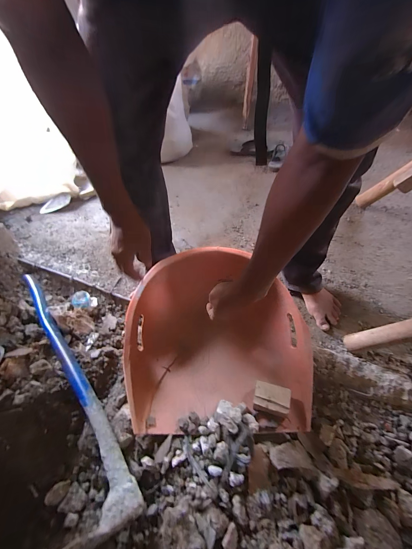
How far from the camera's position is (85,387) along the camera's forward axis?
0.54m

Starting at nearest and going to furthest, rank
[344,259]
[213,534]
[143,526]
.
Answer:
[213,534] < [143,526] < [344,259]

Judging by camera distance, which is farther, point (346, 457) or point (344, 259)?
point (344, 259)

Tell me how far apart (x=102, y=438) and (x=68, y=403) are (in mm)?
150

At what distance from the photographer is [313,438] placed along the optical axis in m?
0.53

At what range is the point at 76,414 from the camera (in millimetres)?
548

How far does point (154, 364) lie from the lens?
582mm

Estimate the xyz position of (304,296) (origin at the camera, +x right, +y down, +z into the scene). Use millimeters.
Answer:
(295, 63, 715)

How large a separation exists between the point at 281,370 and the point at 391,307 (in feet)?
1.31

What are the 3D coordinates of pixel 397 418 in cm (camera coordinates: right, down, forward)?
(44.3, 33.1, 55.9)

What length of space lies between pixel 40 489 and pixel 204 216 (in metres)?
0.92

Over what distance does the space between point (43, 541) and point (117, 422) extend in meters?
0.23

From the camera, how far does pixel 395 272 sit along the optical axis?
2.561 feet

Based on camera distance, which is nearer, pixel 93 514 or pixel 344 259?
pixel 93 514

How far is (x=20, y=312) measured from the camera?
77.7cm

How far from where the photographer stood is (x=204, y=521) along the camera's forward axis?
40.6cm

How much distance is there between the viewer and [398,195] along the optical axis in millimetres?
989

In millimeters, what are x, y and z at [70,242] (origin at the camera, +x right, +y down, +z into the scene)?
(-543, -129, 951)

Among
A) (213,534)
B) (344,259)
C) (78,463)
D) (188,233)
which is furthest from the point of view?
(188,233)

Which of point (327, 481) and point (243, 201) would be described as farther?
point (243, 201)

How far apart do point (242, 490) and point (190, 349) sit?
299 mm

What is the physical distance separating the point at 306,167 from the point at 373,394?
56.8cm

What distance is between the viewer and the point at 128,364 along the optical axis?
532 mm
